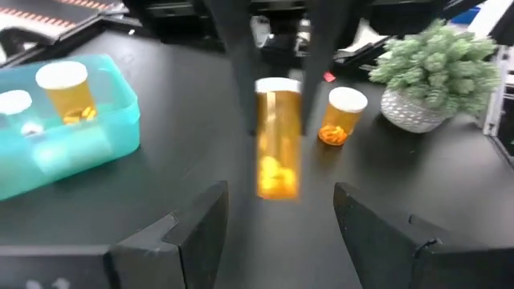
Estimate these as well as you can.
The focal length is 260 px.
To slide the small bottle seen at column 347, row 99 to the horizontal centre of the photo, which way should it move, left or right?
A: left B: right
A: left

If the gripper shifted slightly left, as seen from its camera, would its distance to the small bottle seen at column 347, row 99 become smaller or larger?
A: smaller B: larger
B: larger

Would the teal bin seen at column 52, row 148 mostly fit inside a crop of the image's right half?
A: no B: yes
A: no

